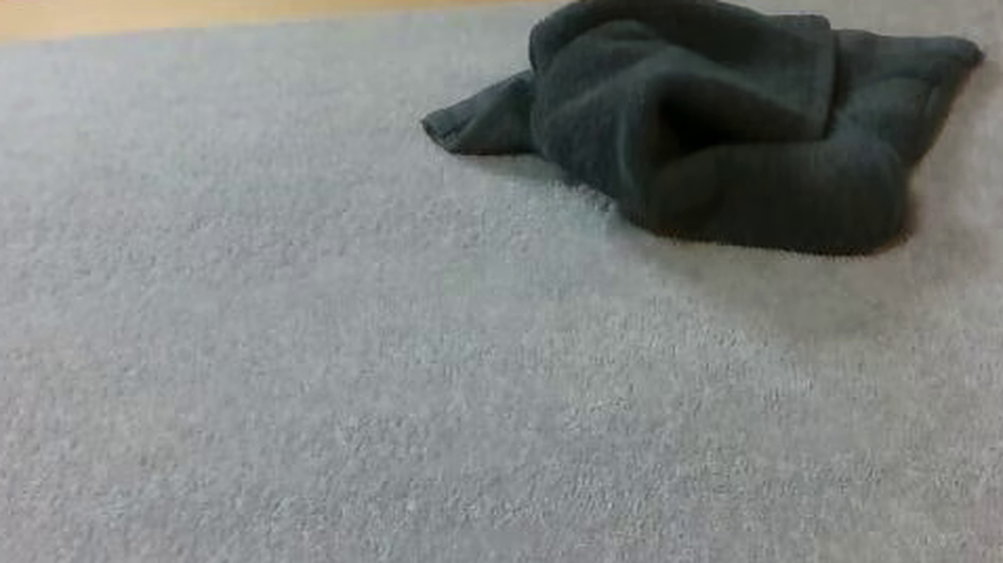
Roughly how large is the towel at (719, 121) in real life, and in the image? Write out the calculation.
Physical size ≈ 19.6 cm
Endpoints: (495, 86), (922, 154)
Size in pixels = √((922 − 495)² + (154 − 86)²) = 432 px
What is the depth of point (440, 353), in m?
0.49
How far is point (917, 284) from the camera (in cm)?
48.5
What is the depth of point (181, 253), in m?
0.55
